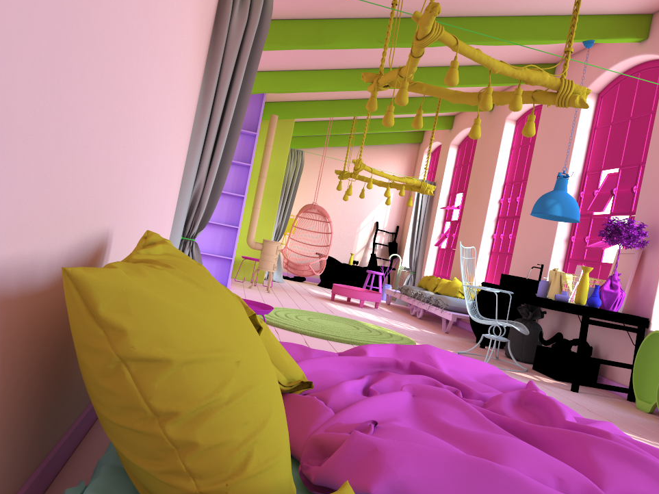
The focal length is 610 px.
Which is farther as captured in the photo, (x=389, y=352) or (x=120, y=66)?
(x=389, y=352)

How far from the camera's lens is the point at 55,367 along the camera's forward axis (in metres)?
1.71

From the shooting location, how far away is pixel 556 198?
6591 millimetres

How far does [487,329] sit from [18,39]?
291 inches

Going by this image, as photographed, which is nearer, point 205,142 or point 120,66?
point 120,66

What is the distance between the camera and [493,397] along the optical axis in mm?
2414

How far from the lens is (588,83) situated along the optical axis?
7853mm

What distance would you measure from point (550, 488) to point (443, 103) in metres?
9.65

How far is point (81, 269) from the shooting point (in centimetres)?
114

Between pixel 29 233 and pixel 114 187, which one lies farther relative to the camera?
pixel 114 187

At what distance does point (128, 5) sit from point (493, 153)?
934cm

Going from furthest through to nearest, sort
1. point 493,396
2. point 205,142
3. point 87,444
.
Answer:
1. point 205,142
2. point 493,396
3. point 87,444

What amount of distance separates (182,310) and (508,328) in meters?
7.14

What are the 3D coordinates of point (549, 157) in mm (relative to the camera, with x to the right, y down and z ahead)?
(3047, -1238, 8470)

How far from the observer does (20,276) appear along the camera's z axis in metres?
1.26

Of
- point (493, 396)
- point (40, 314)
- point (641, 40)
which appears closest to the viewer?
point (40, 314)

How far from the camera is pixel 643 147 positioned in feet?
22.4

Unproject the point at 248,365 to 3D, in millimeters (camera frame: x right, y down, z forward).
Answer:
(-191, 281, 1432)

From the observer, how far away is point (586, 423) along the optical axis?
239 cm

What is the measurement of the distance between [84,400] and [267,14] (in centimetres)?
323

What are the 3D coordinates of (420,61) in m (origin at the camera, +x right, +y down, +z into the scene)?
(1.22, -2.49, 8.18)

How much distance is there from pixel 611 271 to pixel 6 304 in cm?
645

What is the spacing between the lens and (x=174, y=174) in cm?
376
